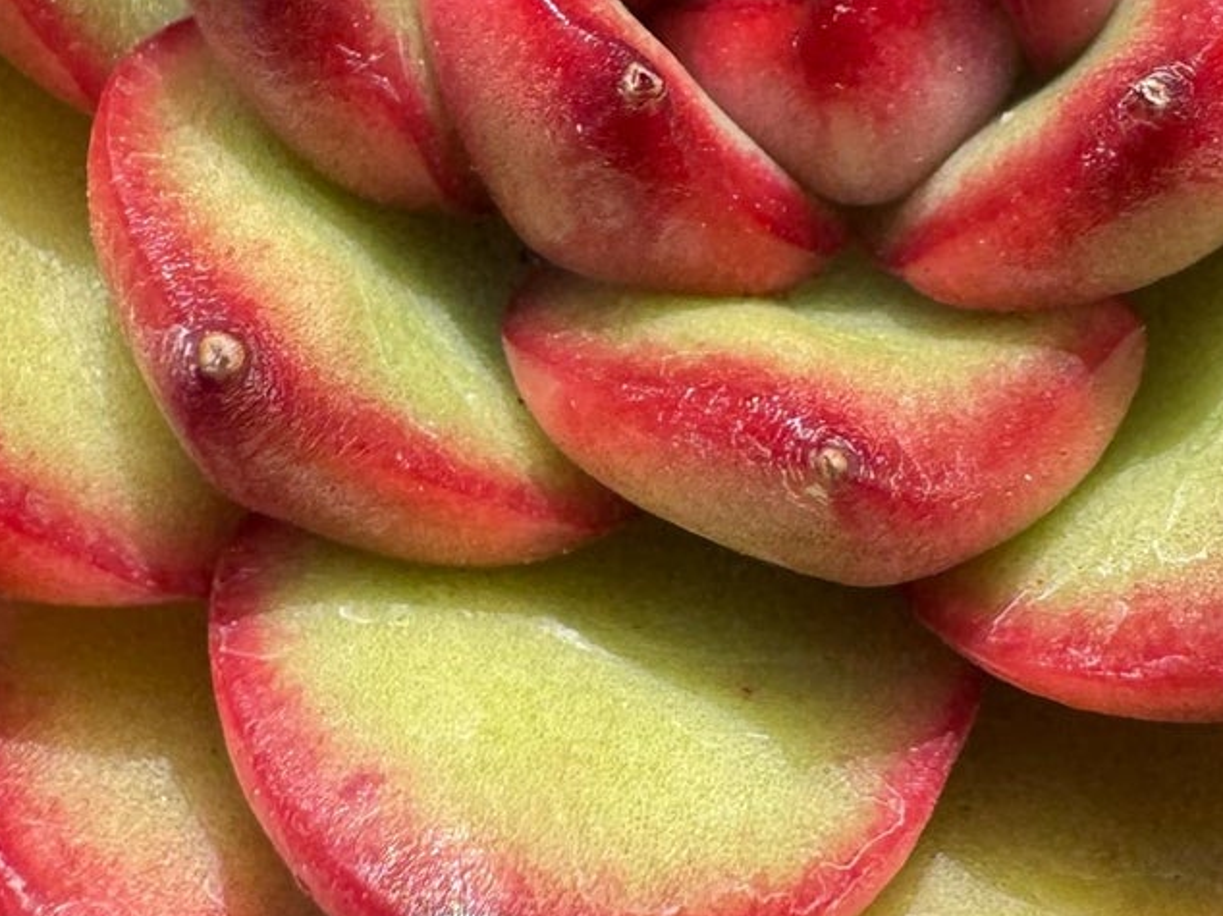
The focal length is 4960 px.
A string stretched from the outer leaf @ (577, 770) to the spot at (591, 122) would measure 1.8 cm.
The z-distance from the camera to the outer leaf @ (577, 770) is 13.4 cm.
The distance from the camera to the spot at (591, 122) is 13.2 cm.
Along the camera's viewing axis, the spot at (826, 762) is 13.6 cm out.
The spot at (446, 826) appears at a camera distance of 13.1 cm.
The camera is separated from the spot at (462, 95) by 13.5 cm.
